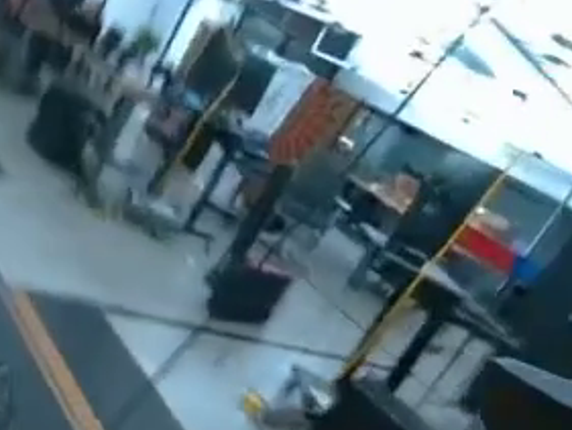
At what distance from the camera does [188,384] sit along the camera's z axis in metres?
2.632

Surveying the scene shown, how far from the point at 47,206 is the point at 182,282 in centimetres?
81.8

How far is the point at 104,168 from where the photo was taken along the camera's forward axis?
385.4 centimetres

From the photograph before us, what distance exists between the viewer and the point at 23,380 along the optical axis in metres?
1.997

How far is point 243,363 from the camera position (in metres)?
3.114

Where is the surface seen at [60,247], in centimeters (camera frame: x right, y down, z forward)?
(-106.2, 15.1, 298.6)

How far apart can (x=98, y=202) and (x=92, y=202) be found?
0.209 ft

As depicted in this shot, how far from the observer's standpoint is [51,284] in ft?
8.675

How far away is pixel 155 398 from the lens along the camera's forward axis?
7.801 feet

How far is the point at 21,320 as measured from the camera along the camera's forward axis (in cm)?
227.9

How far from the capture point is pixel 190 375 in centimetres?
270.5

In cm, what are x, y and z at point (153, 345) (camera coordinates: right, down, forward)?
(-56.7, 55.5, 273.6)

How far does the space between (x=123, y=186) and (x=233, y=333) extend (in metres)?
1.187

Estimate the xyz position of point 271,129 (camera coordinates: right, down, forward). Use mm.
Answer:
(-97, -488, 3895)

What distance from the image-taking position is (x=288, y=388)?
9.508 feet
